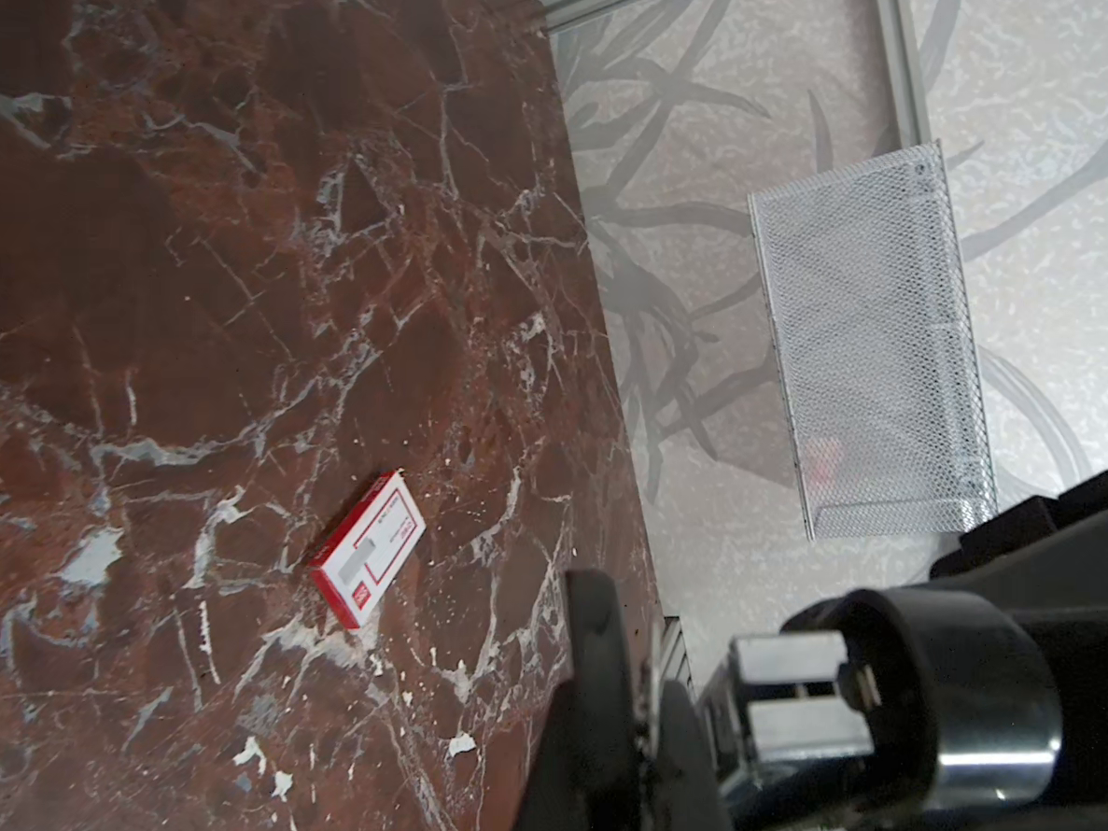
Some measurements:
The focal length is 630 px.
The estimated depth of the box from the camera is 32 centimetres.
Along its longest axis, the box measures 7 centimetres.
